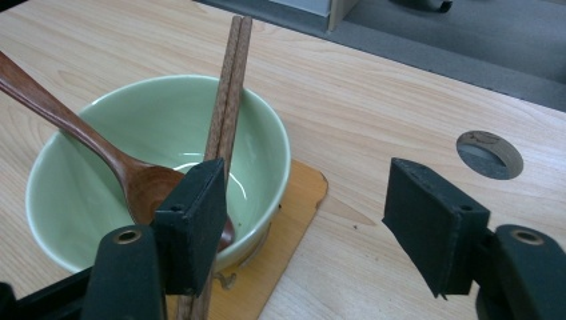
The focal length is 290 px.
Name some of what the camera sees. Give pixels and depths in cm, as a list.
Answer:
- thin tan coaster [294,200]: 20.0 cm
- pale green bowl [80,220]: 14.5 cm
- brown wooden spoon [100,154]: 15.0 cm
- light wood-grain desk [374,106]: 26.2 cm

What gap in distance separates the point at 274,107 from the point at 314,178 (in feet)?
0.272

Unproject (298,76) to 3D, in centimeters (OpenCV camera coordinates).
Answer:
(1.6, -8.2, 28.5)

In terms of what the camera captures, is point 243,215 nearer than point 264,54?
Yes

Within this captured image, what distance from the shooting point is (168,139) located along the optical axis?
19.3 centimetres

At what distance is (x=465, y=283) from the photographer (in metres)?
0.071

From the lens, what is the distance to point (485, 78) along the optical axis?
122.7 centimetres

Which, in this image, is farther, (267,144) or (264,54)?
(264,54)

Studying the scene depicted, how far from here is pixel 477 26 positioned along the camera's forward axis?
147.4 cm

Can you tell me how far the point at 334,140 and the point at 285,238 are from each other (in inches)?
3.68

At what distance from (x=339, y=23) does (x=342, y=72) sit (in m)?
1.361

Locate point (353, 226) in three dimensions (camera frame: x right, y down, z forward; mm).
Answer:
(47, 44, 193)

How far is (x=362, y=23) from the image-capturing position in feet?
4.860

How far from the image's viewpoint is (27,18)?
34.5cm

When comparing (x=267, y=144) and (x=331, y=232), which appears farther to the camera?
(x=331, y=232)

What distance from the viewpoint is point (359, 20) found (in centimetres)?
149.3

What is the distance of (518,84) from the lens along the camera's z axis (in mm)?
1203

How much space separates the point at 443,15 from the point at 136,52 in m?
1.719
